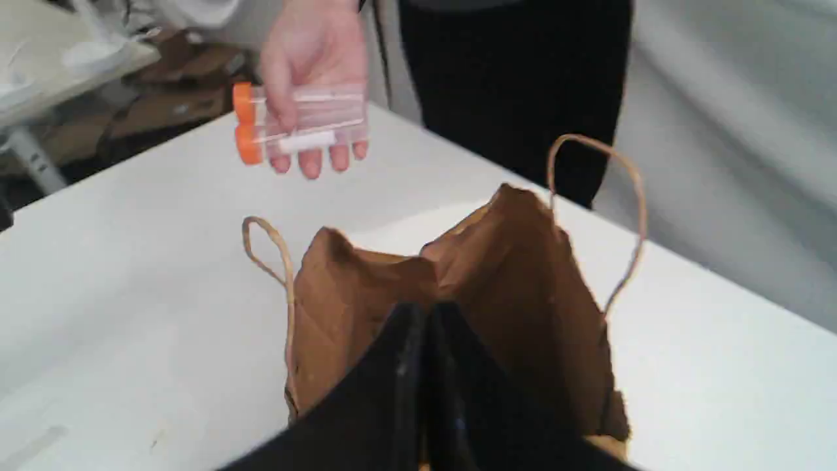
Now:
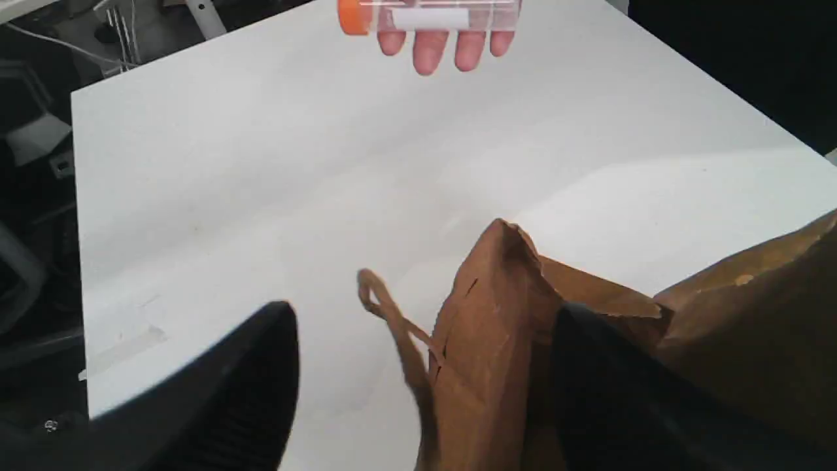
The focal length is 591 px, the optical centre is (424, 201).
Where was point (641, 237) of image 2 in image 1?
hidden
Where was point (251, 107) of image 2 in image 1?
[123, 232]
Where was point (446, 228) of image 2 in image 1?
hidden
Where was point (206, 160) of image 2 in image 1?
[85, 283]
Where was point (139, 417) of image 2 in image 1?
on the gripper
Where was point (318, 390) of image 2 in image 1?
[217, 438]
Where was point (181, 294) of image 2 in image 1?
[78, 395]
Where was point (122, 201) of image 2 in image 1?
[6, 332]
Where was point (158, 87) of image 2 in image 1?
[28, 231]
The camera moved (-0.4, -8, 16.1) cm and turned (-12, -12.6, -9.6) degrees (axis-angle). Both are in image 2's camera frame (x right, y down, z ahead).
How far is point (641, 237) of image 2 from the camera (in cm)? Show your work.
Match in image 1: hidden, so can't triangulate
Estimated depth ≈ 52.7 cm
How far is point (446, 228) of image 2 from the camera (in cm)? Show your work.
Match in image 1: hidden, so can't triangulate
Estimated depth ≈ 57.5 cm
